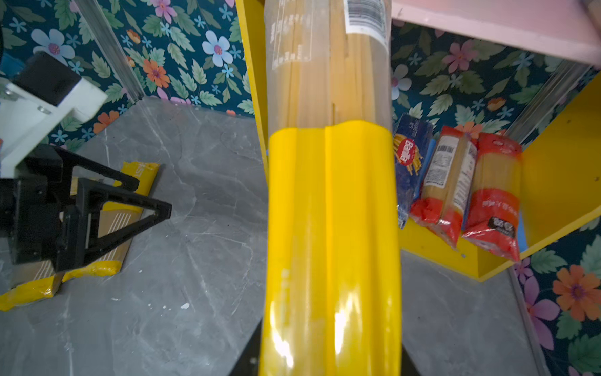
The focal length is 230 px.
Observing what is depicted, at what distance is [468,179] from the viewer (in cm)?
38.4

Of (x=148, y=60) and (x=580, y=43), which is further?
(x=148, y=60)

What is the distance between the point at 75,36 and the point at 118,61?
104 millimetres

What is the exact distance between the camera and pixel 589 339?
343 millimetres

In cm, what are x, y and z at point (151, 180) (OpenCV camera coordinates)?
(-35.7, -1.7, 59.0)

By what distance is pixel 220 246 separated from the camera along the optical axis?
1.655 ft

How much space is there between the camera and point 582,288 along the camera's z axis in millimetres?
363

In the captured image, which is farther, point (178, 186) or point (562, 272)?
point (178, 186)

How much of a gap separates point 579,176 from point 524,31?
0.781 ft

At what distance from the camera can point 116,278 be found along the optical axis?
47.1 cm

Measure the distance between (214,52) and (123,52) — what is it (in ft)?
1.068

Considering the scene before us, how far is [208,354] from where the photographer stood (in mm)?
395

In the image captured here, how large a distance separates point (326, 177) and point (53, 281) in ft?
1.941

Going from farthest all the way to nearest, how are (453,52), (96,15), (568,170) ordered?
(96,15), (453,52), (568,170)

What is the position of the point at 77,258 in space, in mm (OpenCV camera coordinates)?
(-169, 50, 192)

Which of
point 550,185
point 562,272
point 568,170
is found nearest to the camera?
point 568,170

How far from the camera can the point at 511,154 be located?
1.338ft

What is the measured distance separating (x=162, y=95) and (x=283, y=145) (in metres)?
0.953

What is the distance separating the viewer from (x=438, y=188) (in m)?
0.360

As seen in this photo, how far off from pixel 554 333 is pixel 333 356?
63.2cm

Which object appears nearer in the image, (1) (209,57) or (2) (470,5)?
(2) (470,5)

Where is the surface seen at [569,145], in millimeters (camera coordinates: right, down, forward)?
(416, -61, 312)

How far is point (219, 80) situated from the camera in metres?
0.735
